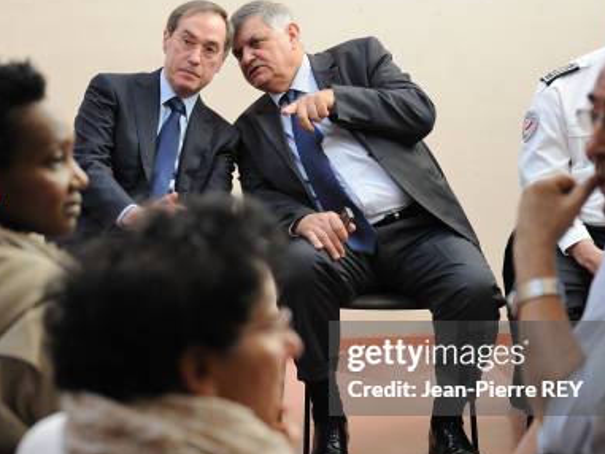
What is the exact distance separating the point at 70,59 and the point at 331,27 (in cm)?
116

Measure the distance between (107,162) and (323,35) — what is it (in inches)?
67.2

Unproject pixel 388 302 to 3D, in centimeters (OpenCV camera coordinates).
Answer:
(28, 24, 414)

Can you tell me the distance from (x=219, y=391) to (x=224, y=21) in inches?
130

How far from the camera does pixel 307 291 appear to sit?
4036 mm

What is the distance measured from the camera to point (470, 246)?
4242 mm

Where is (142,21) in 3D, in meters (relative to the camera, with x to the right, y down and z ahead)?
(-0.70, -0.90, 5.59)

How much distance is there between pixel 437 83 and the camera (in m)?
5.84

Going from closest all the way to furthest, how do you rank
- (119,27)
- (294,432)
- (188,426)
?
(188,426) → (294,432) → (119,27)

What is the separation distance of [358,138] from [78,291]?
3.12 m

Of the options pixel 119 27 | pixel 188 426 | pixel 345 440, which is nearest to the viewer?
pixel 188 426

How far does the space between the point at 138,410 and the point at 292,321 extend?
9.31ft

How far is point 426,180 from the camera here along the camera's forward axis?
431cm

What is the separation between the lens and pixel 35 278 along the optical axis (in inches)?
70.6

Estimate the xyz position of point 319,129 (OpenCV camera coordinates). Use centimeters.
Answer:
(6, -33, 435)

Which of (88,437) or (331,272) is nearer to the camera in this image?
(88,437)

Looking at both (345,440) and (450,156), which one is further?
(450,156)

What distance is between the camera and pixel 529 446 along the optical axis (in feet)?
6.91

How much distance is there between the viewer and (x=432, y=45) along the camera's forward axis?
583 cm

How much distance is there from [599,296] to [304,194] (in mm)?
2357

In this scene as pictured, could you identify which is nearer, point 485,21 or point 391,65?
point 391,65

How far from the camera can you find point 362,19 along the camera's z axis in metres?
5.76

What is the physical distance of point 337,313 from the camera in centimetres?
413
